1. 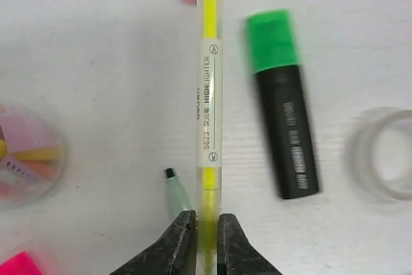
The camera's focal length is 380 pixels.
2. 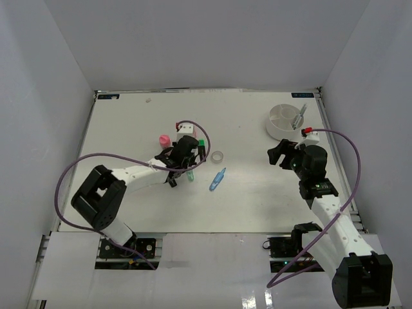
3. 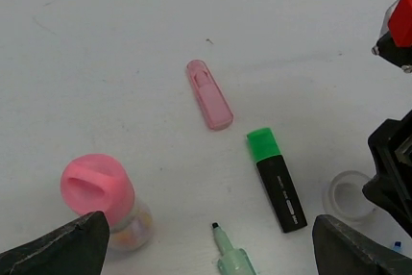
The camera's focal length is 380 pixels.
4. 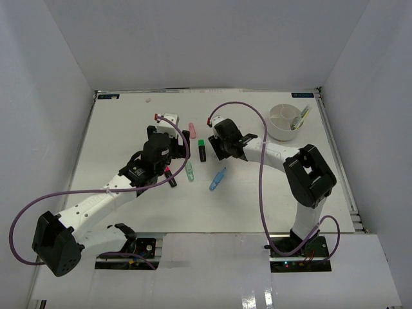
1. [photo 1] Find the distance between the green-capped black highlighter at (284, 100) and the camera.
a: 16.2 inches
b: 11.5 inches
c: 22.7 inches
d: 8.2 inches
d
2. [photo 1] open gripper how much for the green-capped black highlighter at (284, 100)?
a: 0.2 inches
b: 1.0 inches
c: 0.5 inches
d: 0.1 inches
b
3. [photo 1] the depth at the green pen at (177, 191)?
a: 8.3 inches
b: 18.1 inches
a
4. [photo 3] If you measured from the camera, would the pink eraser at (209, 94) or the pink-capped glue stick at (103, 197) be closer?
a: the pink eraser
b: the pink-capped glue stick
b
